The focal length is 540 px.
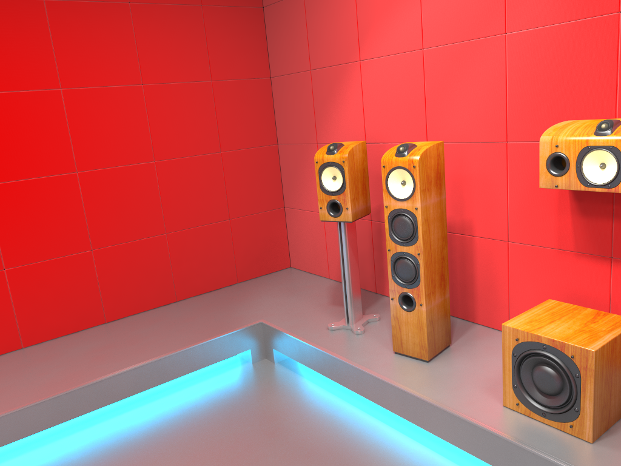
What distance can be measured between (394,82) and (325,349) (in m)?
1.56

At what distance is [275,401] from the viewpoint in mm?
2864

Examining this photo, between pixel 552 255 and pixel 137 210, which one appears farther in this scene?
pixel 137 210

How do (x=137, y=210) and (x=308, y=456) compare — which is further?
(x=137, y=210)

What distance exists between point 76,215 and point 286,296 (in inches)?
57.3

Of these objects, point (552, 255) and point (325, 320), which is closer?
point (552, 255)

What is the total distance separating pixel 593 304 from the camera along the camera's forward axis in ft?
7.99

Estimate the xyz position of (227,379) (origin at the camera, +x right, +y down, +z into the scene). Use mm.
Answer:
(-486, 861, 3160)

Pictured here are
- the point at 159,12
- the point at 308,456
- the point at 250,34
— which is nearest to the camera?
the point at 308,456

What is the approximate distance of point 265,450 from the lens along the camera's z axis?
246cm

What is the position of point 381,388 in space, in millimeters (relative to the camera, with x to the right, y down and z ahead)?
(330, 727, 2515)

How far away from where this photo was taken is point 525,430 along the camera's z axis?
2021 mm

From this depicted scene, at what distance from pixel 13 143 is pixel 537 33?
2.83 metres

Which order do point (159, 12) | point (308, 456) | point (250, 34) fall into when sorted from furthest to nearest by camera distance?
point (250, 34), point (159, 12), point (308, 456)

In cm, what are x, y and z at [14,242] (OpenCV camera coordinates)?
(-174, 6, 316)

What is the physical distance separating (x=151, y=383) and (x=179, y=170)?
1.48 m

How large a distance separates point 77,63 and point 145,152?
663 millimetres

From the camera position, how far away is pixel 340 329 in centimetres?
309

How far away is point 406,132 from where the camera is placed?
10.2ft

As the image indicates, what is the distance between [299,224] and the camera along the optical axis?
4.18 m

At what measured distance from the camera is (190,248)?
12.6 feet

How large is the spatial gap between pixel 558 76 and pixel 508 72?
0.81 feet

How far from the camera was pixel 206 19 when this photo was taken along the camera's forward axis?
3703 millimetres
